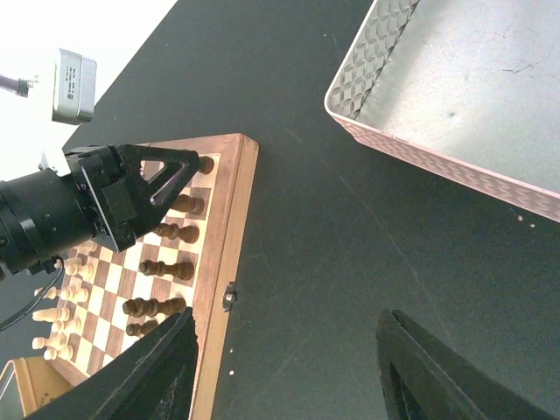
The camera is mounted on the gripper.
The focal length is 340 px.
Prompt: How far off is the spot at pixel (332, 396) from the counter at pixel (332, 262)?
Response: About 9.2cm.

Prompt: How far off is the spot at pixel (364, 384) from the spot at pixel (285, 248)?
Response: About 11.4cm.

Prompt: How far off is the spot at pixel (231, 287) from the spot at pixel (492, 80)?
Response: About 24.9cm.

